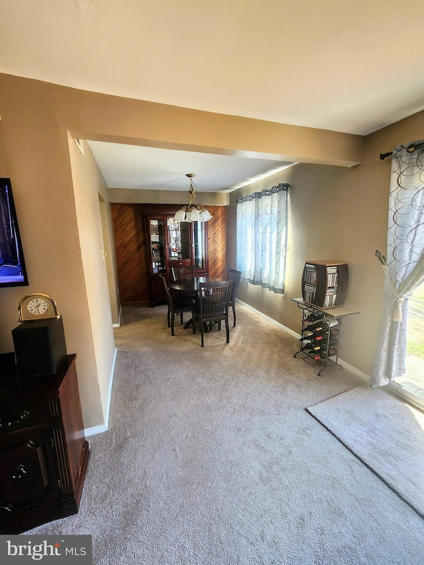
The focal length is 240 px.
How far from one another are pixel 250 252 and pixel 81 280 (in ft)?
11.0

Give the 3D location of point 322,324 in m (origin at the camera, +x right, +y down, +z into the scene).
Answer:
(1.25, 0.48, 2.68)

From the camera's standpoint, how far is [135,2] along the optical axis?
924 millimetres

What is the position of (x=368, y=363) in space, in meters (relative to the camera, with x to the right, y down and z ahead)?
(1.61, 0.84, 2.45)

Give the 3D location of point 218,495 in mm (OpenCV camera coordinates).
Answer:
(41, 1252, 1401)

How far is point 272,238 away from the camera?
3803mm

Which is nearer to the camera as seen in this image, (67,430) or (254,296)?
(67,430)

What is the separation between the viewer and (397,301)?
81.3 inches

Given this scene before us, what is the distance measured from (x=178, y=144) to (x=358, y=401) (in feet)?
8.70

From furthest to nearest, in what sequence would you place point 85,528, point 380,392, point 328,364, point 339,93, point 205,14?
point 328,364 → point 380,392 → point 339,93 → point 85,528 → point 205,14

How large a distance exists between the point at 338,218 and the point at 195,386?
7.91 ft

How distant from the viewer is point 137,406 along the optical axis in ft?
7.11

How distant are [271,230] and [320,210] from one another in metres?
0.95

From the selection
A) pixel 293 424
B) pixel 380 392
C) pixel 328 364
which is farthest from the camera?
pixel 328 364

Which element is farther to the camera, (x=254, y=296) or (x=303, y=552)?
(x=254, y=296)

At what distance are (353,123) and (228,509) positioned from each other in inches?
116

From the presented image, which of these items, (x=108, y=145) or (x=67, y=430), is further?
(x=108, y=145)

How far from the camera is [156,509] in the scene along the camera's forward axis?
1333 millimetres

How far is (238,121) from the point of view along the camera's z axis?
72.1 inches

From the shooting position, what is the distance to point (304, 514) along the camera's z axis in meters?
1.30

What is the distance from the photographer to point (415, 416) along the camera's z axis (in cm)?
198

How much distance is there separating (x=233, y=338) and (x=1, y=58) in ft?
11.0

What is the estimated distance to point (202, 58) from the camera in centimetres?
123
